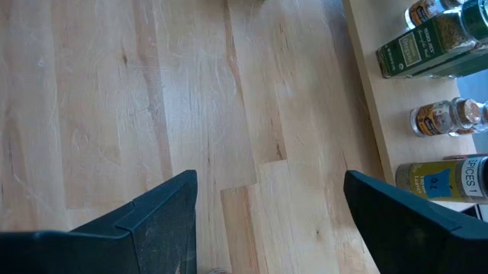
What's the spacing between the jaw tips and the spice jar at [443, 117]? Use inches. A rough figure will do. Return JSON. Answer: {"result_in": 12}
